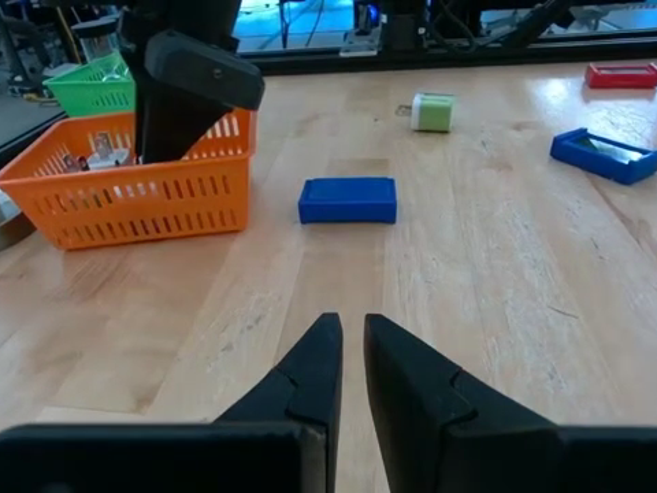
Operator: How far forward until the jaws are level with the blue block at pixel (340, 199)?
Robot: 7.0in along the approach axis.
Operator: How much more must the gripper move forward for its fingers to be level with the orange tray at pixel (143, 203)?
Robot: I'd say 6.3in.
Operator: Operator question: is the orange tray at pixel (143, 203) on the right of the gripper?
Robot: no
